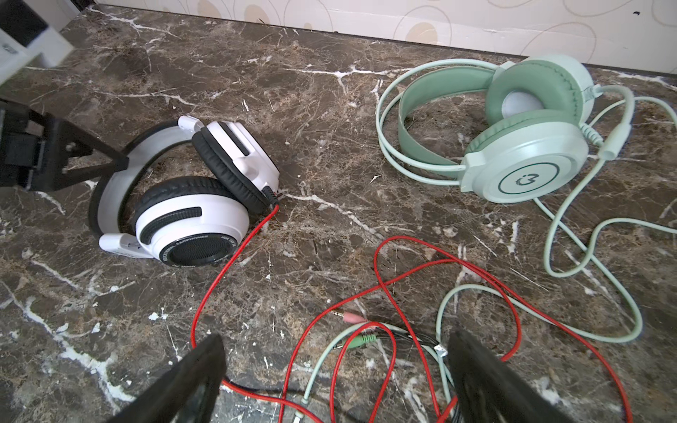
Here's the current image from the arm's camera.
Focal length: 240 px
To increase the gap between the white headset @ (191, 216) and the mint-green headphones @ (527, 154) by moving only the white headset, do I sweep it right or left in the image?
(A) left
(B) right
A
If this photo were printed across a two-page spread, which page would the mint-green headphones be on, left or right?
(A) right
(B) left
A
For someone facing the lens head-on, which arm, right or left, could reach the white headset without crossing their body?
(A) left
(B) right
B
